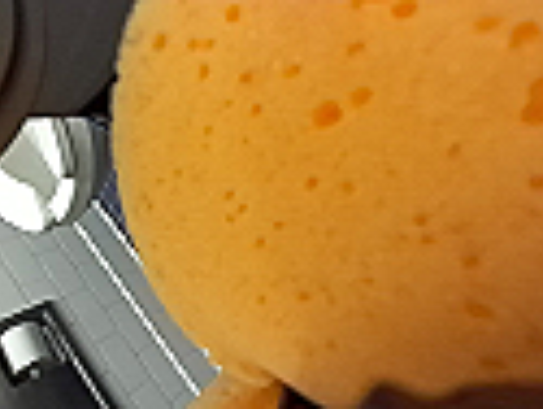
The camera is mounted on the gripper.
The distance between the lens and the spot at (132, 315) is forty-five inches.
Comparing the spot at (58, 93) with the spot at (28, 158), the nearer to the camera is the spot at (58, 93).
From the spot at (132, 315) to the spot at (28, 158) it is twenty-three inches.
